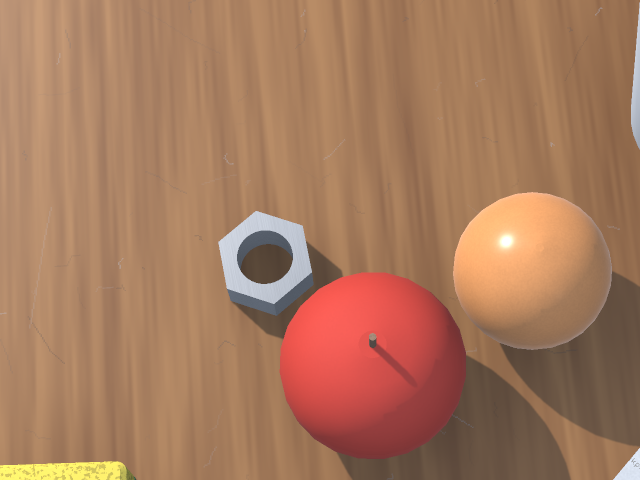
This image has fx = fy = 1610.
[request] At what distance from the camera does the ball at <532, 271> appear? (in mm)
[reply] About 552 millimetres.
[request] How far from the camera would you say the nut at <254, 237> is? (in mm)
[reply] About 605 millimetres.
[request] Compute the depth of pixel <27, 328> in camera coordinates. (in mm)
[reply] About 609 millimetres.
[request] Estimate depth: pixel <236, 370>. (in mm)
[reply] About 601 millimetres.
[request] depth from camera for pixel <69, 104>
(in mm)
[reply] About 637 millimetres.
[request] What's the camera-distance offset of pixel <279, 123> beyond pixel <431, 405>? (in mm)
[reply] About 86 millimetres.
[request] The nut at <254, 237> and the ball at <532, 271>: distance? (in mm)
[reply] About 112 millimetres.
